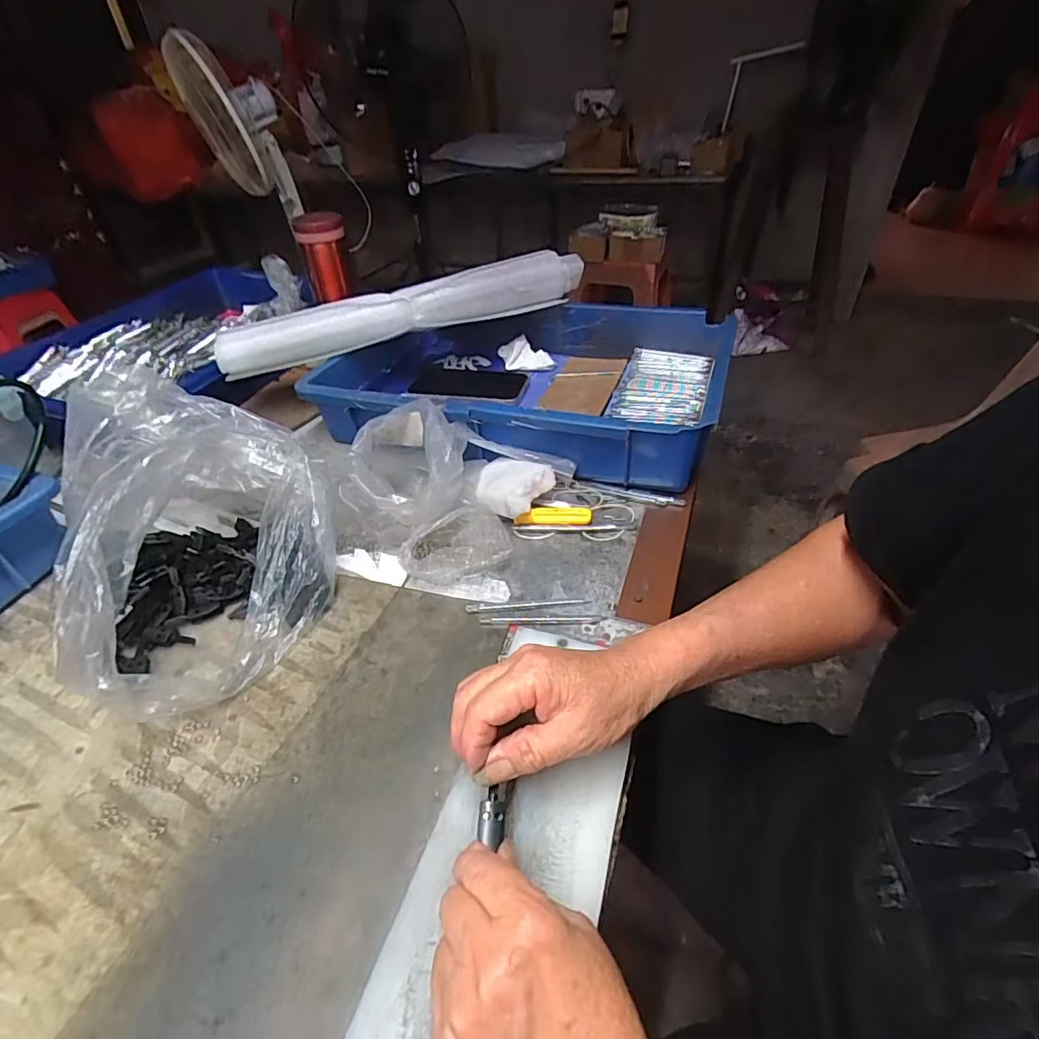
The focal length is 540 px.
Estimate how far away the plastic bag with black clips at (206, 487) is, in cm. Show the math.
Opposite edges: (148, 369), (148, 721)
Physical size ≈ 27.8 cm
Size in pixels = 721 - 369 = 352 px
Distance from the camera = focal length × physical size / size in pixels = 540 × 27.8 / 352 = 42.6 cm
